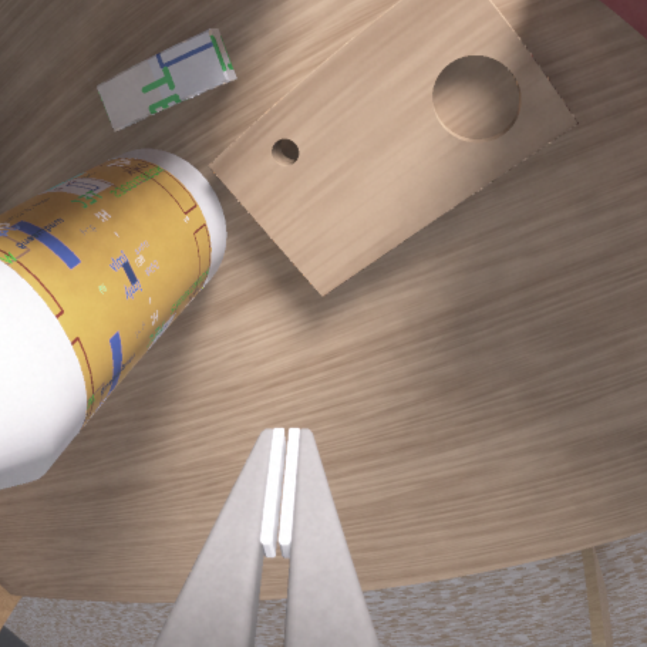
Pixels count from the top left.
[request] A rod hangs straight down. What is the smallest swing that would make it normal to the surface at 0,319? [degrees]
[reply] 90°.
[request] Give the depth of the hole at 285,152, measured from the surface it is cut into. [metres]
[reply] 0.010 m.
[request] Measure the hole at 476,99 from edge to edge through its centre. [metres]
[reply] 0.028 m.
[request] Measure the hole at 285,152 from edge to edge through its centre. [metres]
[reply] 0.010 m.
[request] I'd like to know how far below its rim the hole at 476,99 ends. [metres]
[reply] 0.006 m.
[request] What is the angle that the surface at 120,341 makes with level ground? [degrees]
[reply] 90°.
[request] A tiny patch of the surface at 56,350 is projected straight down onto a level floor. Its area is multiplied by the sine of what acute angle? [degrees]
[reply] 0°.
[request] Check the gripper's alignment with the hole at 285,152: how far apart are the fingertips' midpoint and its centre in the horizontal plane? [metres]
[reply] 0.037 m.
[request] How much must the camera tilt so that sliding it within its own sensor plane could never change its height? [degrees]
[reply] 33°.
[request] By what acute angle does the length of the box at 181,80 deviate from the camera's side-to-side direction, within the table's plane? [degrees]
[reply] 20°.
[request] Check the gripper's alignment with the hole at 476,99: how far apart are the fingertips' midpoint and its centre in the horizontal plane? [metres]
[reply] 0.047 m.
